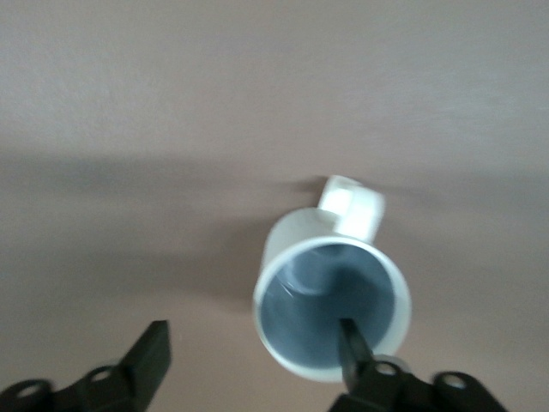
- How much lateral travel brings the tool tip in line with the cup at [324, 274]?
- 1.9 in right
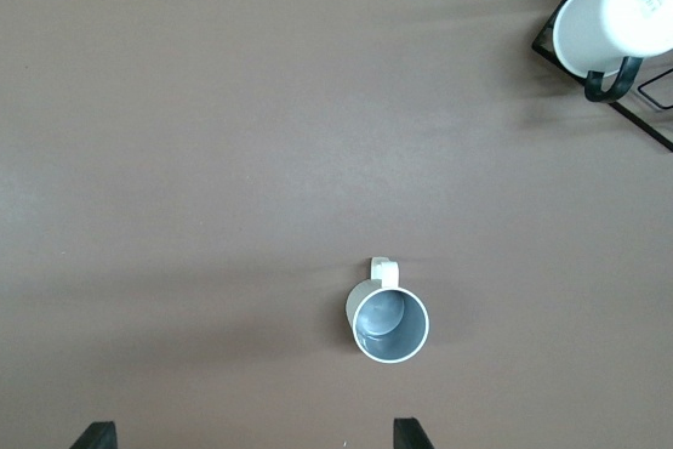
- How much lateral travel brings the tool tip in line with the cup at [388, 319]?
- 5.5 in right
